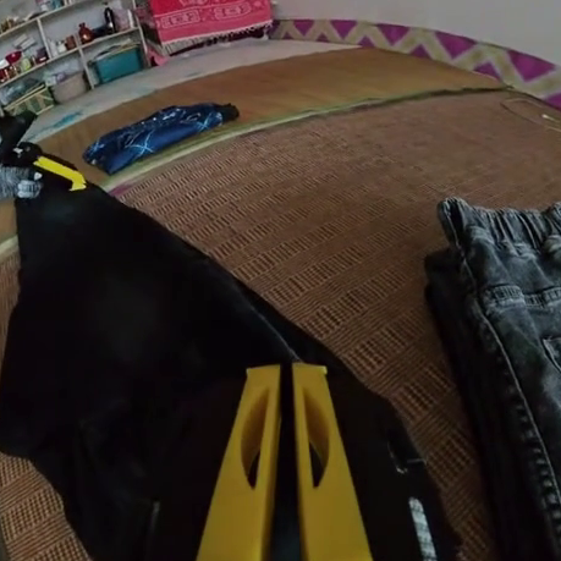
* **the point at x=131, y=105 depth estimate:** 1.60 metres
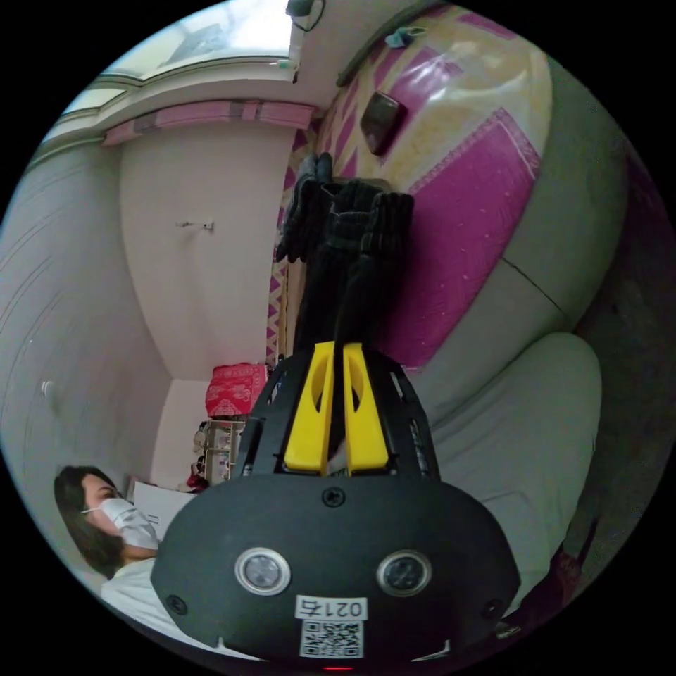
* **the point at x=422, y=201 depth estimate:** 0.19 metres
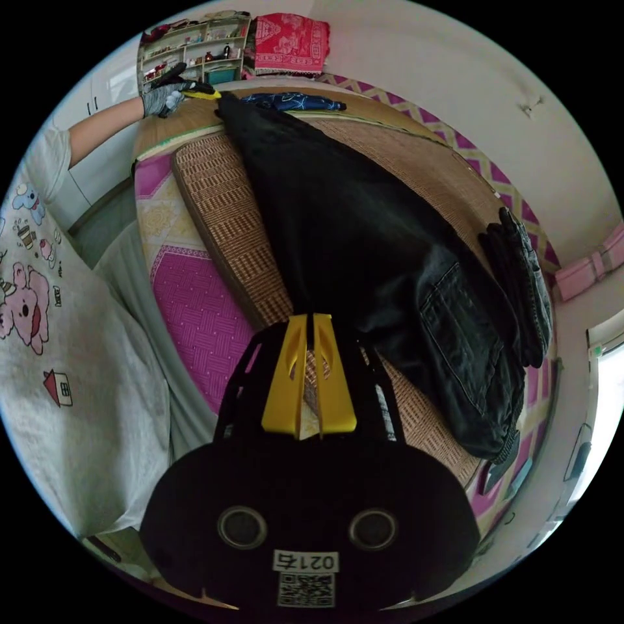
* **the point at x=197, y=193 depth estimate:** 0.25 metres
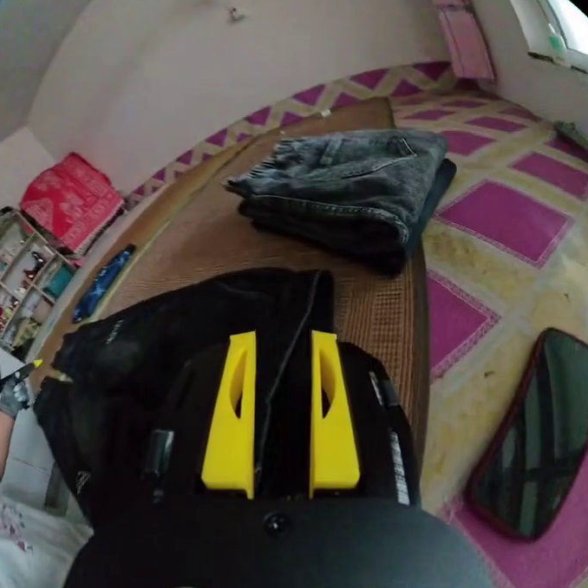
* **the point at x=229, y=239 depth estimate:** 0.69 metres
